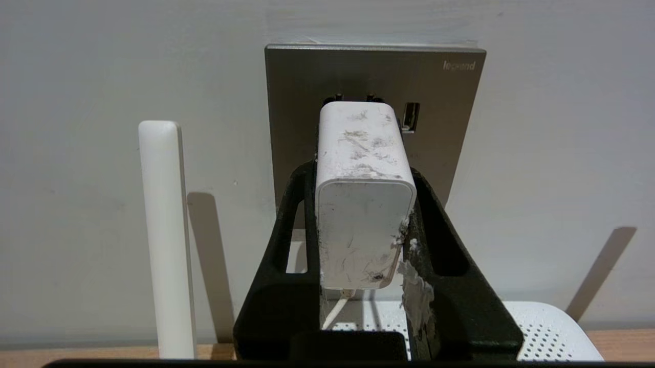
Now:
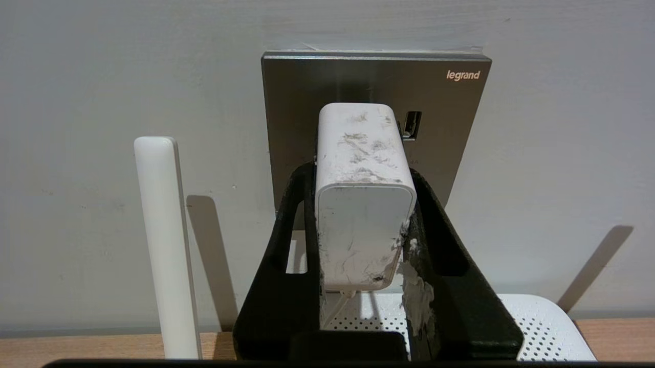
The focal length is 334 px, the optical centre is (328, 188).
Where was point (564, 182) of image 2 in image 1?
[564, 180]
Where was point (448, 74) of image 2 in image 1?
[444, 65]
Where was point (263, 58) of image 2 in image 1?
[266, 48]
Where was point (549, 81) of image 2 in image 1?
[543, 75]
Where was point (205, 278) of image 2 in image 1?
[203, 283]
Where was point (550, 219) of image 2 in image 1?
[553, 219]
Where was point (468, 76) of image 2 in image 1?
[464, 67]
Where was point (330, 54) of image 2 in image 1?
[330, 46]
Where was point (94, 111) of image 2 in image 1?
[100, 105]
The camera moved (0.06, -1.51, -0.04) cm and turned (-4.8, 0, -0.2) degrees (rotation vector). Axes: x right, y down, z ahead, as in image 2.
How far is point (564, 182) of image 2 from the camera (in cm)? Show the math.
Match in image 1: (564, 180)
Lens distortion: small
Without the rotation = (564, 180) rotated by (4.8, 0, 0.2) degrees = (565, 153)
Shift in y = 153 − 182 = -29 px
Pixels from centre = 153 − 188 = -35 px
Depth = (focal length × move down − pixels from centre × move ahead) ÷ shift = (334 × (-1.51) − (-35) × (-0.04)) ÷ (-29) = (-504.34 − 1.4) ÷ (-29) = -505.74 ÷ (-29) = 17.4 cm
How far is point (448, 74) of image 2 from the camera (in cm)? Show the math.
Match in image 1: (444, 65)
Lens distortion: small
Without the rotation = (444, 65) rotated by (4.8, 0, 0.2) degrees = (449, 33)
Shift in y = 33 − 74 = -41 px
Pixels from centre = 33 − 188 = -155 px
Depth = (focal length × move down − pixels from centre × move ahead) ÷ shift = (334 × (-1.51) − (-155) × (-0.04)) ÷ (-41) = (-504.34 − 6.2) ÷ (-41) = -510.54 ÷ (-41) = 12.5 cm
